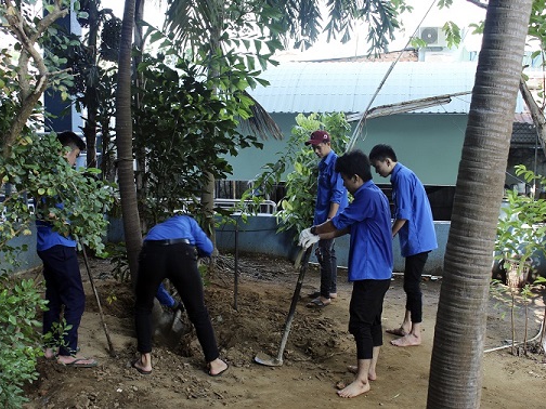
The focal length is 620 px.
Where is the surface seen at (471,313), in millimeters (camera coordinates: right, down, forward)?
(735, 402, 2300)

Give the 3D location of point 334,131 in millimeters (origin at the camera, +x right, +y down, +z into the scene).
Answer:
(850, -1016, 8642)

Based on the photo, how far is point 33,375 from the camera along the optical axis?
3289 mm

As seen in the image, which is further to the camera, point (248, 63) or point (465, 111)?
point (465, 111)

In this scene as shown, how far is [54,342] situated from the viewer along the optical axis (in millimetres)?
4271

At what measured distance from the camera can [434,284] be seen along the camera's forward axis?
875 centimetres

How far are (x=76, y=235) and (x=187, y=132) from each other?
1780 mm

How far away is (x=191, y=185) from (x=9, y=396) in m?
2.58

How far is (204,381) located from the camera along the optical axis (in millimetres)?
4483

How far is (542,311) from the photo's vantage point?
745 cm

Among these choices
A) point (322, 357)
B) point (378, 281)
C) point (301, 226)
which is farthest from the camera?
point (301, 226)

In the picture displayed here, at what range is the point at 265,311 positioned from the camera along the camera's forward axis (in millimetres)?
6277

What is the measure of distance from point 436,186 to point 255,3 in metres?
7.44

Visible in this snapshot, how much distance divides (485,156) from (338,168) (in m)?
2.18

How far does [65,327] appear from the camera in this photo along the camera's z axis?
3.93 m

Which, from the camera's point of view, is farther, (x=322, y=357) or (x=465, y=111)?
(x=465, y=111)

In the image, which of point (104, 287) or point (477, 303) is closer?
point (477, 303)

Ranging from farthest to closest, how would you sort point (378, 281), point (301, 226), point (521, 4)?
point (301, 226) → point (378, 281) → point (521, 4)

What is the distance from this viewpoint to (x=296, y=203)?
8.81 metres

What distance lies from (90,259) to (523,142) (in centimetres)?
814

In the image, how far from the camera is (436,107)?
10567mm

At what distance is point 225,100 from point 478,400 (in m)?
3.55

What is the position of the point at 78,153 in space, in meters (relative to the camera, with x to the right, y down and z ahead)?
(-1.46, -0.39, 4.66)
